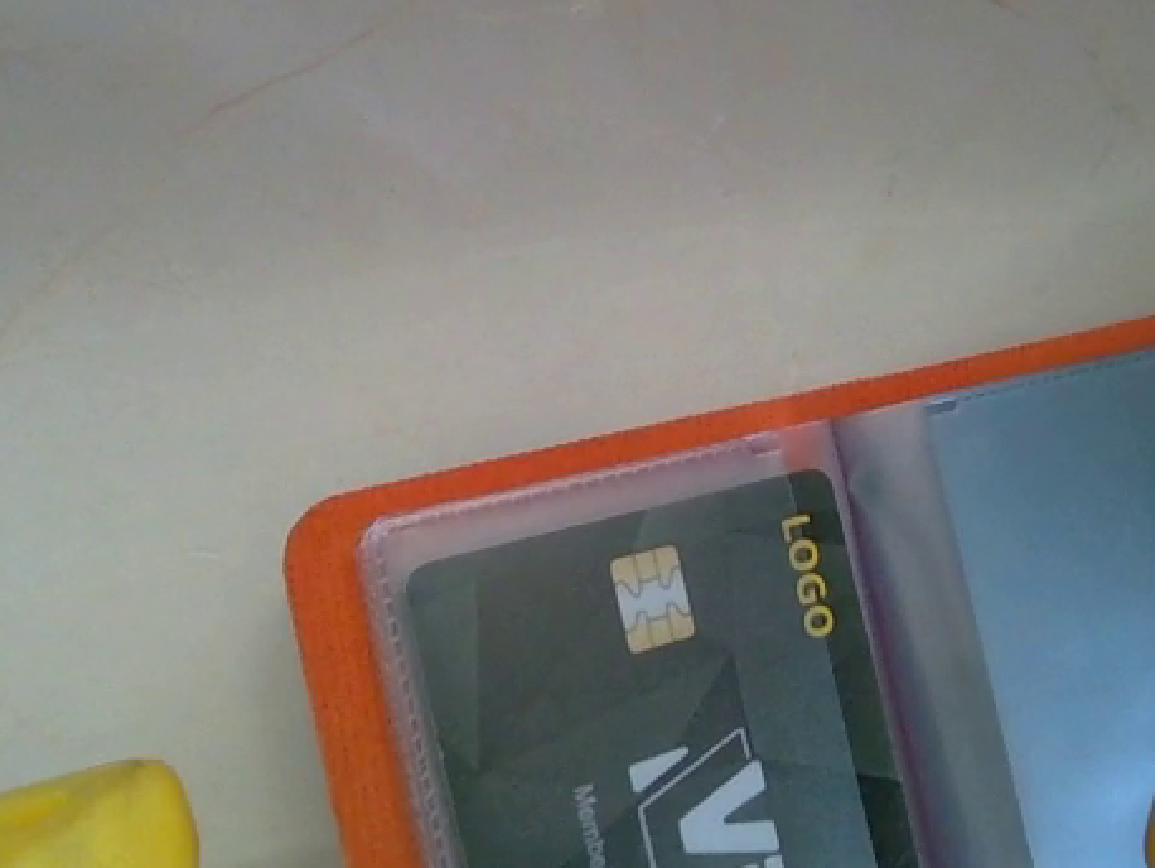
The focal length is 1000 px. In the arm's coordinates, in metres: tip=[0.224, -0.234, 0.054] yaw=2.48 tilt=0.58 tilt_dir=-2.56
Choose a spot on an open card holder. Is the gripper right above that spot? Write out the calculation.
Open card holder: at (324, 720)
Going straight down, the gripper lands at: (635, 765)
Offset right in the image ≈ -0.034 m
Offset up in the image ≈ 0.006 m
Image right, in the arm's axes = (cos(yaw), sin(yaw)) = (cos(2.48), sin(2.48)) = (-0.789, 0.614)
Image up, in the arm's axes = (-sin(yaw), cos(yaw)) = (-0.614, -0.789)
Move = offset right × image right + offset up × image up = -0.034 × (-0.789, 0.614) + 0.006 × (-0.614, -0.789) = (0.023, -0.026) m
Goal = tip + move = (0.224, -0.234) + (0.023, -0.026) = (0.247, -0.260) m
Length of the move = √(0.023² + (-0.026)²) = 0.035 m
Lined up (within 0.02 m)? 0.035 ≥ 0.02, so no
